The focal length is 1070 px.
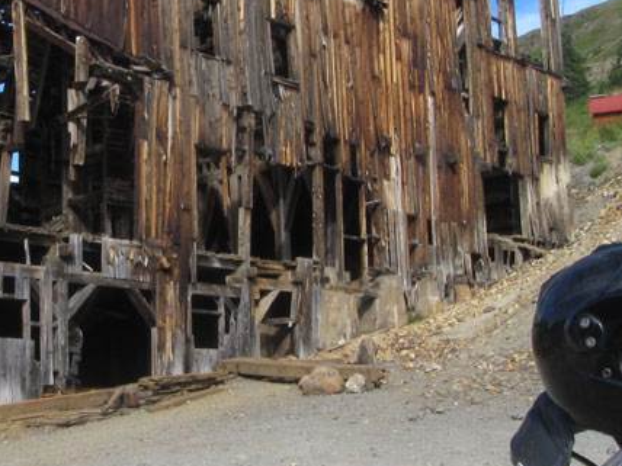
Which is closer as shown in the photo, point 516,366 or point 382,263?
point 516,366

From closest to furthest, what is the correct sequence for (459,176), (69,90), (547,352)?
(547,352), (69,90), (459,176)

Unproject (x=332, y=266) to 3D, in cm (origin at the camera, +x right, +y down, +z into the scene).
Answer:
(44, 72, 2308)

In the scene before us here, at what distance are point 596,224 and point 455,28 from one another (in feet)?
20.0

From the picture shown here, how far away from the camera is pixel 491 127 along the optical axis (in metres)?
28.5

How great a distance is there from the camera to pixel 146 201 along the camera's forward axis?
63.9 feet

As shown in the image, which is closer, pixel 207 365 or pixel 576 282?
pixel 576 282

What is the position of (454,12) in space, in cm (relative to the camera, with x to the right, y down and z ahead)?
(365, -568, 2780)

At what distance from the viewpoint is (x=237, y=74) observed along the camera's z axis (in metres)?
21.7

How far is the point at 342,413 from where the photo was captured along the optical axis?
15.9 meters

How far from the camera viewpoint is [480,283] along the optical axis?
88.2ft

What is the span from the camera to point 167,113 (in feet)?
66.1

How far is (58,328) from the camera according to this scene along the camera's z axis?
1781 cm

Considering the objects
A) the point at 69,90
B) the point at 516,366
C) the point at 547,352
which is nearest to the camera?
the point at 547,352

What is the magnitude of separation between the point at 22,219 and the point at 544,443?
22.8 meters

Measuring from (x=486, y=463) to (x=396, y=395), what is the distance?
16.3ft

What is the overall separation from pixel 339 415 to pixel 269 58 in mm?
9271

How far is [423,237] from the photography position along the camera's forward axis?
25414 millimetres

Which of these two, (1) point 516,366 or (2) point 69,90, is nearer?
(1) point 516,366

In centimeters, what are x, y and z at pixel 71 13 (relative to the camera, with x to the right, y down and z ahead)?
(-497, -456, 2183)

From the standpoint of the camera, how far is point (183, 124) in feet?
66.9

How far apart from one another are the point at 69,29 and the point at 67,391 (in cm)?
795

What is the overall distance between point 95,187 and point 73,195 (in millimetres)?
1778
